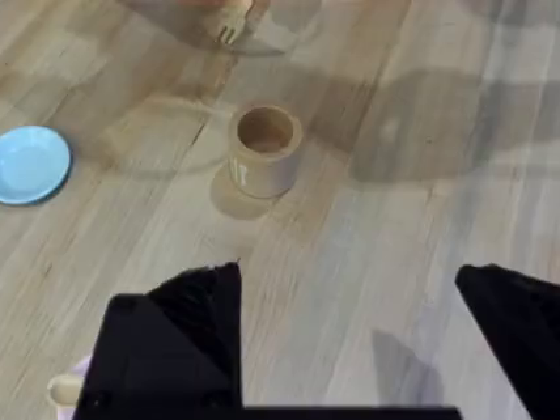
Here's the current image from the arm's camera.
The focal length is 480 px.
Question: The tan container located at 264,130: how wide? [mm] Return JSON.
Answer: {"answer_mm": 51}

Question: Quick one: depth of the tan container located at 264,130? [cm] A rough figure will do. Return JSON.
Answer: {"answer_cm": 39}

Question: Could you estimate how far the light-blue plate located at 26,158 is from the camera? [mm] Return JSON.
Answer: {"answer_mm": 424}

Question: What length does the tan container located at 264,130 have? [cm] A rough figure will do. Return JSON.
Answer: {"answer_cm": 7}

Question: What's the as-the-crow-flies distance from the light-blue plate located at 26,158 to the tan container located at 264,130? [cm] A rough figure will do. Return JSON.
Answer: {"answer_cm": 21}

